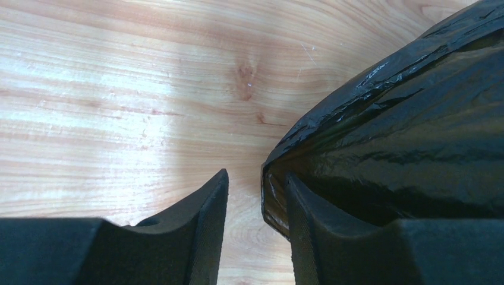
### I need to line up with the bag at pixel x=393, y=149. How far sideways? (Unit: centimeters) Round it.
right: 5

